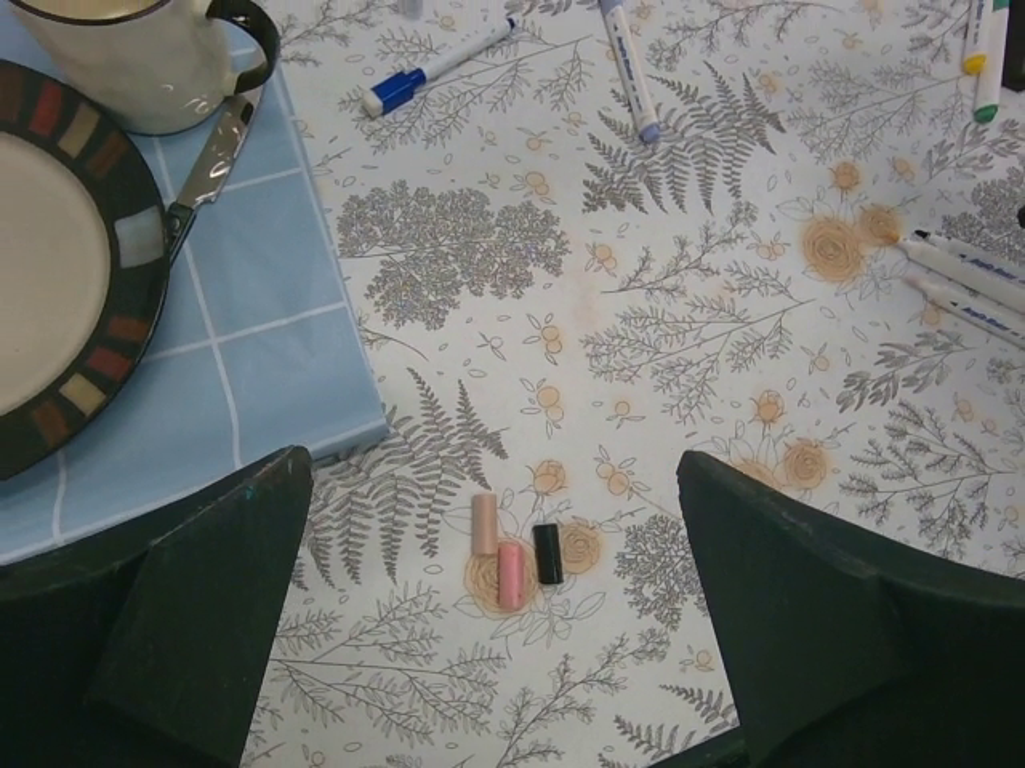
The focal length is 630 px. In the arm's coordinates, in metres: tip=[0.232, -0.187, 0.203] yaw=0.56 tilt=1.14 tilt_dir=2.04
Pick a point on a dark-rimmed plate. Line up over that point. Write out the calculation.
Dark-rimmed plate: at (84, 240)
Where the gripper would land: (431, 510)
Gap right in the picture ≈ -0.181 m
Gap up in the picture ≈ 0.130 m
Picture right, in the arm's axes = (cos(yaw), sin(yaw)) = (cos(0.56), sin(0.56)) = (0.847, 0.531)
Picture up, in the arm's axes = (-sin(yaw), cos(yaw)) = (-0.531, 0.847)
Move = gap right · picture right + gap up · picture up = -0.181 · (0.847, 0.531) + 0.130 · (-0.531, 0.847) = (-0.222, 0.014) m
New position = tip + move = (0.232, -0.187) + (-0.222, 0.014) = (0.010, -0.173) m
Length of the move = √((-0.222)² + 0.014²) = 0.222 m
Lined up already (within 0.02 m)? 0.222 ≥ 0.02, so no
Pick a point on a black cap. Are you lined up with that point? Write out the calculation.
Black cap: at (546, 535)
Where the gripper would land: (431, 510)
Gap right in the picture ≈ 0.059 m
Gap up in the picture ≈ -0.011 m
Picture right, in the arm's axes = (cos(yaw), sin(yaw)) = (cos(0.56), sin(0.56)) = (0.847, 0.531)
Picture up, in the arm's axes = (-sin(yaw), cos(yaw)) = (-0.531, 0.847)
Move = gap right · picture right + gap up · picture up = 0.059 · (0.847, 0.531) + (-0.011) · (-0.531, 0.847) = (0.056, 0.022) m
New position = tip + move = (0.232, -0.187) + (0.056, 0.022) = (0.288, -0.165) m
Length of the move = √(0.056² + 0.022²) = 0.060 m
Lined up (within 0.02 m)? 0.060 ≥ 0.02, so no
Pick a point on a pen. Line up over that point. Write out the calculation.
Pen: at (646, 119)
Where the gripper would land: (431, 510)
Gap right in the picture ≈ 0.122 m
Gap up in the picture ≈ 0.238 m
Picture right, in the arm's axes = (cos(yaw), sin(yaw)) = (cos(0.56), sin(0.56)) = (0.847, 0.531)
Picture up, in the arm's axes = (-sin(yaw), cos(yaw)) = (-0.531, 0.847)
Move = gap right · picture right + gap up · picture up = 0.122 · (0.847, 0.531) + 0.238 · (-0.531, 0.847) = (-0.023, 0.266) m
New position = tip + move = (0.232, -0.187) + (-0.023, 0.266) = (0.209, 0.079) m
Length of the move = √((-0.023)² + 0.266²) = 0.267 m
Lined up already (within 0.02 m)? 0.267 ≥ 0.02, so no
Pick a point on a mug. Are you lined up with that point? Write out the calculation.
Mug: at (151, 60)
Where the gripper would land: (431, 510)
Gap right in the picture ≈ -0.142 m
Gap up in the picture ≈ 0.200 m
Picture right, in the arm's axes = (cos(yaw), sin(yaw)) = (cos(0.56), sin(0.56)) = (0.847, 0.531)
Picture up, in the arm's axes = (-sin(yaw), cos(yaw)) = (-0.531, 0.847)
Move = gap right · picture right + gap up · picture up = -0.142 · (0.847, 0.531) + 0.200 · (-0.531, 0.847) = (-0.226, 0.094) m
New position = tip + move = (0.232, -0.187) + (-0.226, 0.094) = (0.006, -0.093) m
Length of the move = √((-0.226)² + 0.094²) = 0.245 m
Lined up (within 0.02 m)? 0.245 ≥ 0.02, so no
